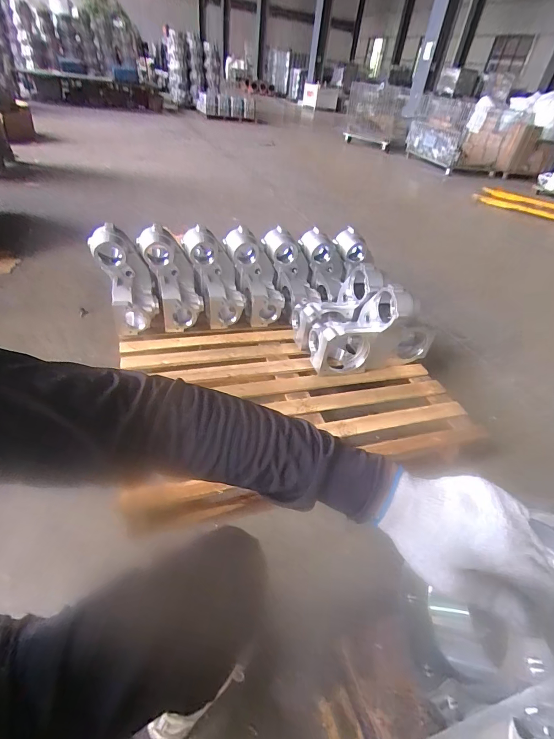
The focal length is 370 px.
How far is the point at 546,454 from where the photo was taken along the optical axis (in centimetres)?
138.7

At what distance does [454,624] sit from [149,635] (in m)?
0.393

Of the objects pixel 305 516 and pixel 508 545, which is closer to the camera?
pixel 508 545

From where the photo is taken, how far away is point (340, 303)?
54.80 inches

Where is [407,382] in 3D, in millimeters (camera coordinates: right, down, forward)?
(472, 49, 1334)

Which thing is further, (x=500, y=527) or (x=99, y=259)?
(x=99, y=259)

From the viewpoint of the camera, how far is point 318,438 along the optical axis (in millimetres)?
332

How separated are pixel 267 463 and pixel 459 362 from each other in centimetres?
159.9

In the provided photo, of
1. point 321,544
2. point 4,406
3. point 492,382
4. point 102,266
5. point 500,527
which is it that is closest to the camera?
point 4,406

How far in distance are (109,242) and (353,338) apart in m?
0.910

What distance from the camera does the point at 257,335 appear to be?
144.3 cm

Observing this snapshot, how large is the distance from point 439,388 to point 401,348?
198mm

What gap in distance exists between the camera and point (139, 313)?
130.0 cm

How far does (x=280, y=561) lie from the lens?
0.967 m

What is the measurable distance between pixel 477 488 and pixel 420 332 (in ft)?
3.632

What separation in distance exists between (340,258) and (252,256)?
0.409m

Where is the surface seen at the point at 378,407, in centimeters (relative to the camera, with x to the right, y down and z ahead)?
(36.3, 13.5, 131.4)

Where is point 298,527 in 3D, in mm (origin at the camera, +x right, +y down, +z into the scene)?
(61, 441, 1024)

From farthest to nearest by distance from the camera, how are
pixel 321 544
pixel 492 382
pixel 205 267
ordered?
1. pixel 492 382
2. pixel 205 267
3. pixel 321 544

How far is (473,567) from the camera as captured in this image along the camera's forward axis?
0.277 m

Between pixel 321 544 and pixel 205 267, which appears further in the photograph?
pixel 205 267

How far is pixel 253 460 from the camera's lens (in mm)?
319

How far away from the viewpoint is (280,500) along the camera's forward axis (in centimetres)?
34.6
